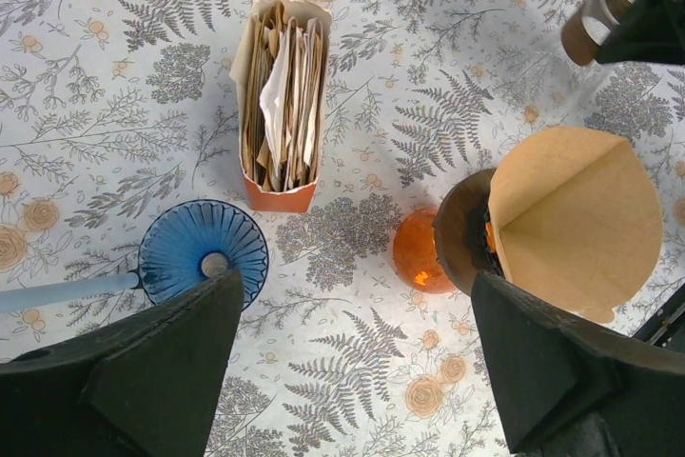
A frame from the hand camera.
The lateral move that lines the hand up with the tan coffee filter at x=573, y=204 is 138mm to the right.
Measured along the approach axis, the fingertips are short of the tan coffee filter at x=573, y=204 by 103mm.
